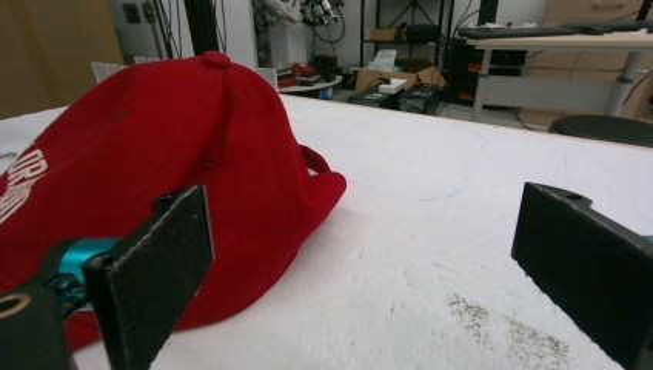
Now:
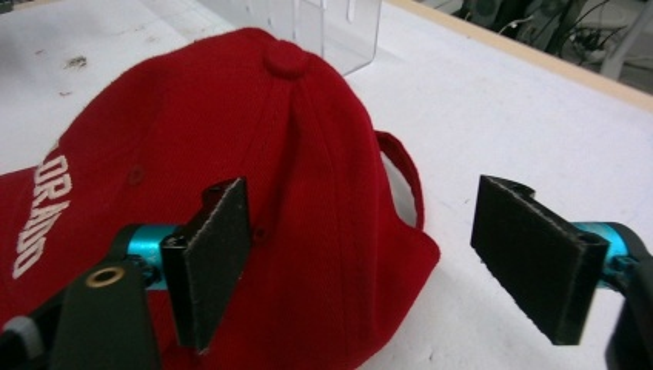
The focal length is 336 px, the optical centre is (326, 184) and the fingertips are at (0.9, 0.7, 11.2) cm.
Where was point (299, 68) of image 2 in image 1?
[226, 62]
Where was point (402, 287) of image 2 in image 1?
[325, 196]
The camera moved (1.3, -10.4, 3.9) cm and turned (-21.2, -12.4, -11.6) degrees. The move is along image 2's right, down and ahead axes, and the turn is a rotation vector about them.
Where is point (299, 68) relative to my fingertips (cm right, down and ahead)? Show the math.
Same point in image 1: (226, 62)
Lens distortion: small
With the camera's turn undone = (226, 62) rotated by (21.2, 12.4, 11.6) degrees = (333, -116)
Shift in y = -116 - 68 = -184 px
Pixels from centre = -116 - 184 = -300 px
Depth = (focal length * move down - pixels from centre * move ahead) / shift = (336 * (-10.4) - (-300) * 3.9) / (-184) = (-3494.4 - (-1170)) / (-184) = -2324.4 / (-184) = 12.6 cm
Right of the camera = (x - centre x) * depth / focal length = (299 - 326) * 12.6 / 336 = -1.0 cm
Down from the camera = (y - centre y) * depth / focal length = (68 - 184) * 12.6 / 336 = -4.3 cm
From the fingertips = (right, down, depth) - fingertips = (-1.0, -4.3, 12.6) - (0.9, 0.7, 11.2) = (-1.9, -5.0, 1.4) cm
Would the fingertips close on that exact spot? no
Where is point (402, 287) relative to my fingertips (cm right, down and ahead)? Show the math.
Same point in image 1: (325, 196)
Lens distortion: small
With the camera's turn undone = (325, 196) rotated by (21.2, 12.4, 11.6) degrees = (412, 74)
Shift in y = 74 - 287 = -213 px
Pixels from centre = 74 - 184 = -110 px
Depth = (focal length * move down - pixels from centre * move ahead) / shift = (336 * (-10.4) - (-110) * 3.9) / (-213) = (-3494.4 - (-429)) / (-213) = -3065.4 / (-213) = 14.4 cm
Right of the camera = (x - centre x) * depth / focal length = (402 - 326) * 14.4 / 336 = 3.3 cm
Down from the camera = (y - centre y) * depth / focal length = (287 - 184) * 14.4 / 336 = 4.4 cm
From the fingertips = (right, down, depth) - fingertips = (3.3, 4.4, 14.4) - (0.9, 0.7, 11.2) = (2.4, 3.7, 3.2) cm
Would the fingertips close on that exact spot? no
